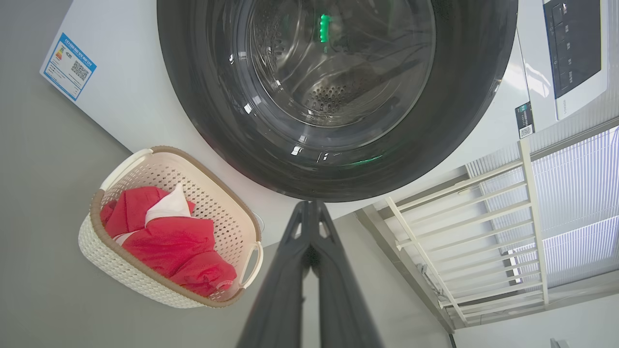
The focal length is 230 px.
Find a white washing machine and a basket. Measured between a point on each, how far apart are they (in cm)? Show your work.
White washing machine: at (331, 99), depth ~ 43.2 cm
Basket: at (160, 166), depth ~ 44.8 cm
Difference across the image ~ 35.4 cm
Depth difference = 44.8 - 43.2 = 1.6 cm
Straight-line distance = sqrt(difference across the image**2 + depth difference**2) = sqrt(35.4**2 + 1.6**2) = 35.4 cm
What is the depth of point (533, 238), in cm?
155.6
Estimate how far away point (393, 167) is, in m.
0.41
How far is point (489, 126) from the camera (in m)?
0.40
